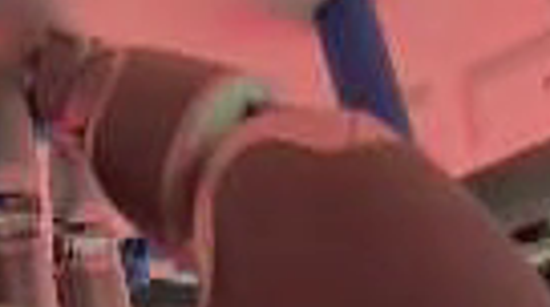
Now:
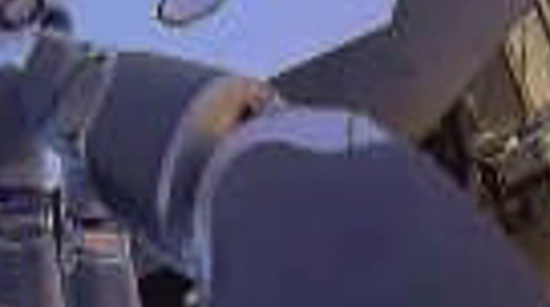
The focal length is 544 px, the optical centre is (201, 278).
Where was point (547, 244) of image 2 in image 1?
out of view
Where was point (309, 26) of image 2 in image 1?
out of view
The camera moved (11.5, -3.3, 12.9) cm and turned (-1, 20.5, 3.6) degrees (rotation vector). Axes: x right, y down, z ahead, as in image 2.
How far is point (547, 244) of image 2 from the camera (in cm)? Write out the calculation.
Same point in image 1: out of view, so can't triangulate
Depth: about 145.5 cm
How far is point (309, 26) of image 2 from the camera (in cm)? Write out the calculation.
Same point in image 1: out of view, so can't triangulate
Depth: about 20.9 cm
